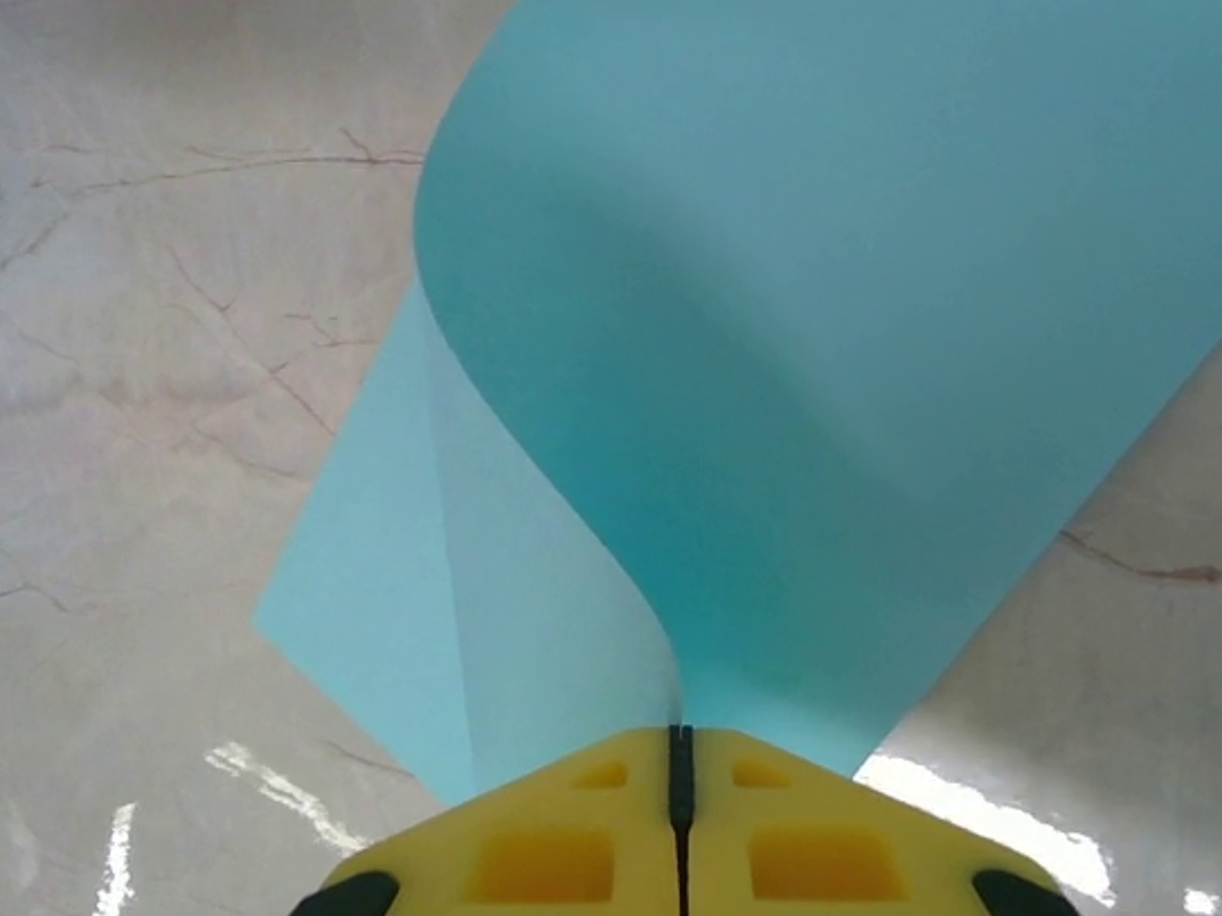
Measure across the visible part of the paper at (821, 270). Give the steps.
True size ≈ 9.9 cm
Opposite edges: (514, 13), (1087, 493)
Size in pixels = √((1087 - 514)² + (493 - 13)²) = 747 px
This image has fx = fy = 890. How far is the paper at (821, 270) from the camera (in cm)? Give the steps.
Distance = focal length · true size / size in pixels = 890 · 9.9 / 747 = 11.8 cm
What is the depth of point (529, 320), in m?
0.128
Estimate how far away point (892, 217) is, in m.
0.108
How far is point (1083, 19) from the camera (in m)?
0.098
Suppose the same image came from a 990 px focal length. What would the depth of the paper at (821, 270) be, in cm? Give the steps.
Distance = focal length · true size / size in pixels = 990 · 9.9 / 747 = 13.1 cm
